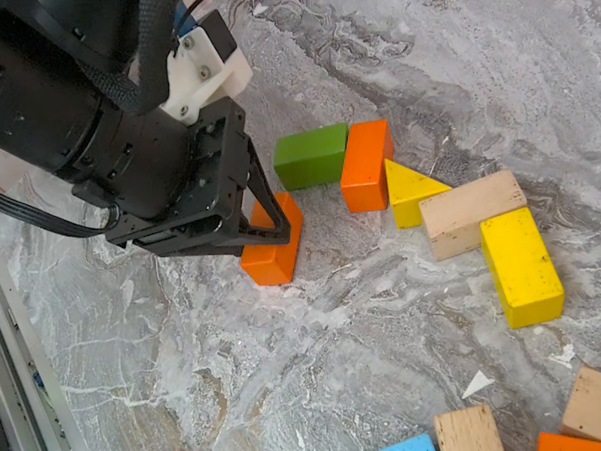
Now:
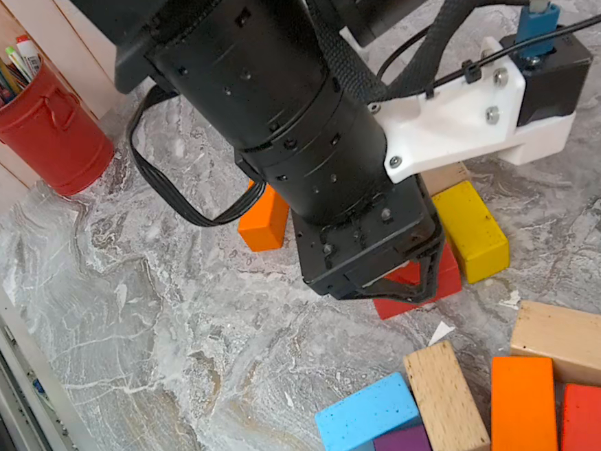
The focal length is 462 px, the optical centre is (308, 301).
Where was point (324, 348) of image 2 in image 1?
[343, 384]
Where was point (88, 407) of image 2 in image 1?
[86, 415]
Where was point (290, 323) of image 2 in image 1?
[306, 349]
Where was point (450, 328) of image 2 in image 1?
[489, 381]
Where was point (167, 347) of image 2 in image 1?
[172, 359]
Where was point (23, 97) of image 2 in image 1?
hidden
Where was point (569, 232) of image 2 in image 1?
out of view
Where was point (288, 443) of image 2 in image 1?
out of view
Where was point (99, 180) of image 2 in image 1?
hidden
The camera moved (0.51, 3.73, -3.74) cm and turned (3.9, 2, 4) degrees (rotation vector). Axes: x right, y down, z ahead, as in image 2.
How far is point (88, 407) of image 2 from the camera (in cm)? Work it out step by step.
In image 1: (86, 415)
Lens distortion: small, but non-square pixels can throw off triangulation
Depth ≈ 38.7 cm
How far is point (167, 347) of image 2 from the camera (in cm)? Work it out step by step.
In image 1: (172, 359)
Lens distortion: small
With the camera's turn undone = (172, 359) rotated by (-3.9, -2, -4) degrees = (158, 402)
Parallax in y = 402 - 347 = 55 px
Pixels from centre = 402 - 301 = 101 px
Depth = (focal length * move down - pixels from centre * move ahead) / parallax = (462 * 3.73 - 101 * (-3.74)) / 55 = (1723.26 - (-377.74)) / 55 = 2101 / 55 = 38.2 cm
